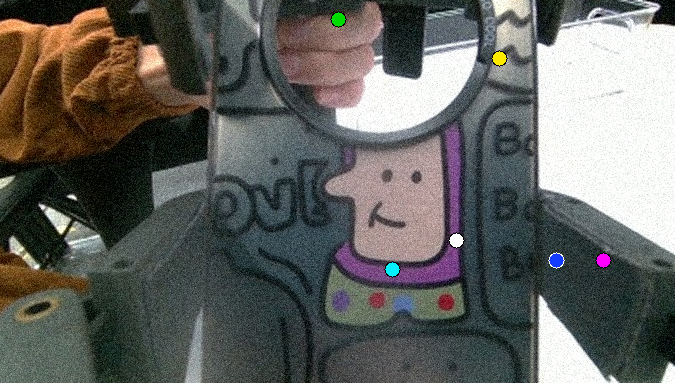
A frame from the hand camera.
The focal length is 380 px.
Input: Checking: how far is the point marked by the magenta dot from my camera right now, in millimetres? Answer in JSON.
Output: {"value_mm": 66}
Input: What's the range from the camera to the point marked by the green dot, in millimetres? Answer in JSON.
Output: {"value_mm": 151}
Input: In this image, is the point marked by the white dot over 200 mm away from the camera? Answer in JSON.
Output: {"value": false}
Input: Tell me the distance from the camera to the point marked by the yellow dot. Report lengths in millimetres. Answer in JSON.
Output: {"value_mm": 77}
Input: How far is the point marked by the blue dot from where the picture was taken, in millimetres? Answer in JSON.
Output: {"value_mm": 77}
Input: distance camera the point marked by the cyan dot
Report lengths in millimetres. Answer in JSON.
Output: {"value_mm": 76}
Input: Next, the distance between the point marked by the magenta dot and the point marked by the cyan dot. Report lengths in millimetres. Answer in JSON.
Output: {"value_mm": 37}
